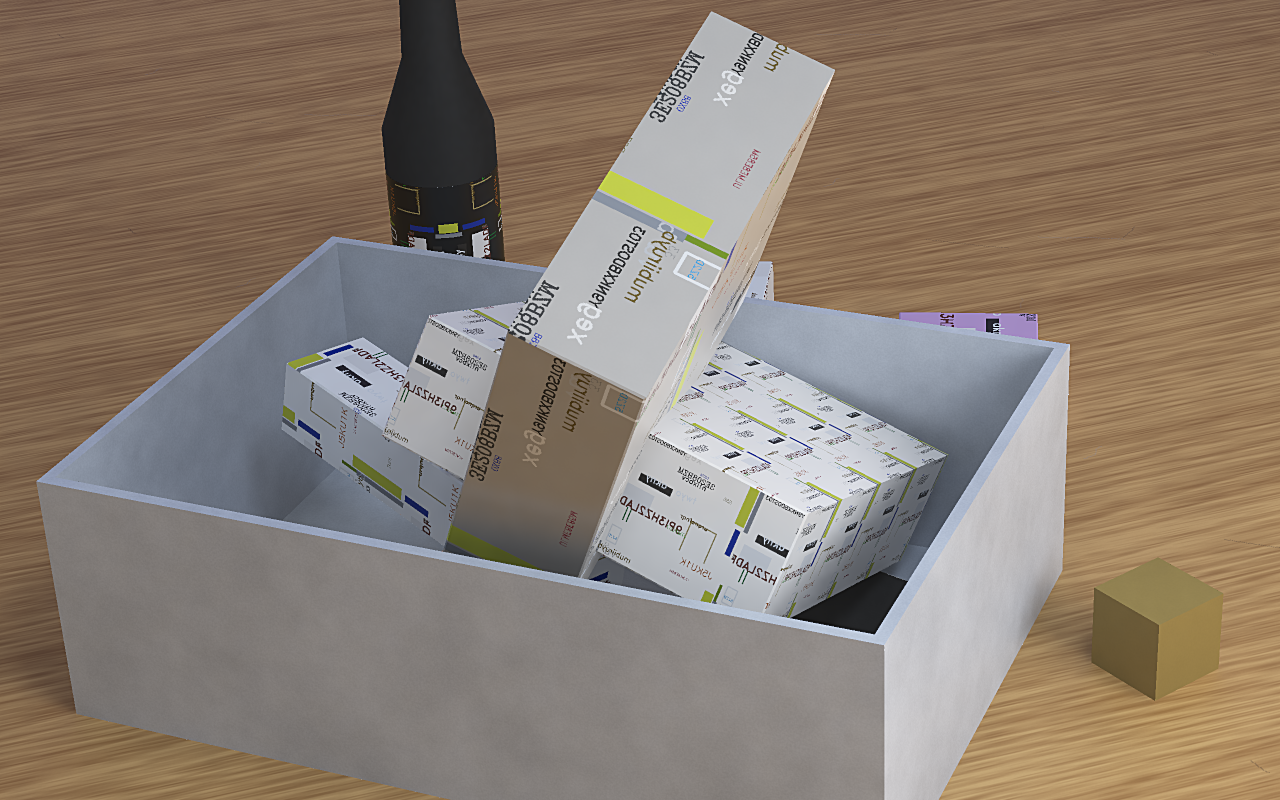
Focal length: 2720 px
From the lens, the cube located at (1156,628) is about 116.9 centimeters away.
The distance of the cube located at (1156,628) from the box located at (635,300) is about 29.7 centimeters.
The box located at (635,300) lies at roughly 102.8 centimeters from the camera.
Looking through the camera, point (720,673) is about 105.5 centimeters away.
The estimated depth of point (780,745) from the camera is 106.0 centimeters.
The camera is separated from point (271,338) by 131.3 centimeters.
Looking through the camera, point (783,663) is about 104.1 centimeters away.
